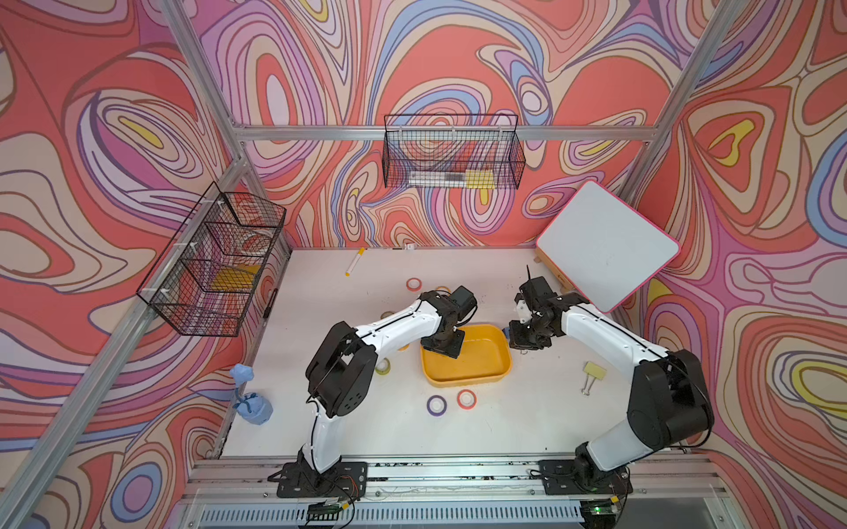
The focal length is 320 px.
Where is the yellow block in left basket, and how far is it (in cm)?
(232, 277), 72.4 cm
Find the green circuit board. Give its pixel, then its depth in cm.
(324, 510), 71.9 cm
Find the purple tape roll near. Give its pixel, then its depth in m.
(436, 405), 0.857 m
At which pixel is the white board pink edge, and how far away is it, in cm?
(609, 255), 97.8 cm
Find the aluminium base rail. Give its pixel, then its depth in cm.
(503, 490), 74.1 cm
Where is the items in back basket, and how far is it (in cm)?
(419, 178), 83.3 cm
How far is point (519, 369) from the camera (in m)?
0.927
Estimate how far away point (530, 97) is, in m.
0.868
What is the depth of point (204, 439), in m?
0.813
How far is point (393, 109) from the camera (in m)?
0.887
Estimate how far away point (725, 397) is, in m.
0.729
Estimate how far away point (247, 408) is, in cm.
75.9
